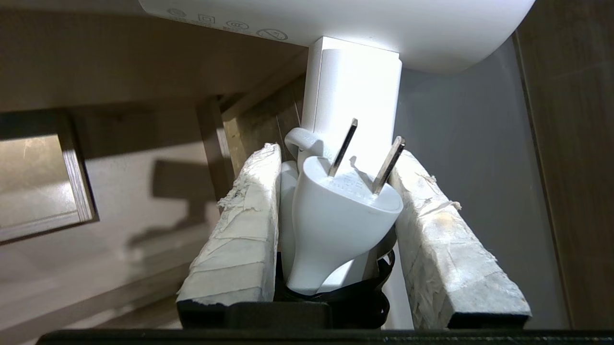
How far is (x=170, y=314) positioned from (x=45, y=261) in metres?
0.263

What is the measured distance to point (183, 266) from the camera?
0.675 m

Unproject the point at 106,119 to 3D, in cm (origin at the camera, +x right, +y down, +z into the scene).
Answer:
(-41.1, -11.0, 61.7)

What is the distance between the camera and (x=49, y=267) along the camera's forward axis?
55.7 cm

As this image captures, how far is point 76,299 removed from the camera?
1.878ft

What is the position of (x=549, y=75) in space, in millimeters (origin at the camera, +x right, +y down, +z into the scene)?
(645, -261, 809)

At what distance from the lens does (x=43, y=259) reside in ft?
1.819

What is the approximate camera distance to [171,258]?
665mm

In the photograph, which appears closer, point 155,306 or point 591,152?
point 155,306

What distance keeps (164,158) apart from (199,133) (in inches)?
3.77

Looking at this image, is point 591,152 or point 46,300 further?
point 591,152

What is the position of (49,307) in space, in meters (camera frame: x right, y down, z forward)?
(-0.474, 0.247, 0.552)

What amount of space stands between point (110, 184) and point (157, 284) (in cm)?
22.6

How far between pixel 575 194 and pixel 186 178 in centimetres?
102.3

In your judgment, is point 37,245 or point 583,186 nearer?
point 37,245

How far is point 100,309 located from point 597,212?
1194mm

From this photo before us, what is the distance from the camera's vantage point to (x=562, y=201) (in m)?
0.856

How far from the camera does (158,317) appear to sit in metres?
0.510

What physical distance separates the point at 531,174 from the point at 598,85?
259 millimetres

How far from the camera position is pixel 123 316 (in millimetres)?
517

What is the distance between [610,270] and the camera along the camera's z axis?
0.820m
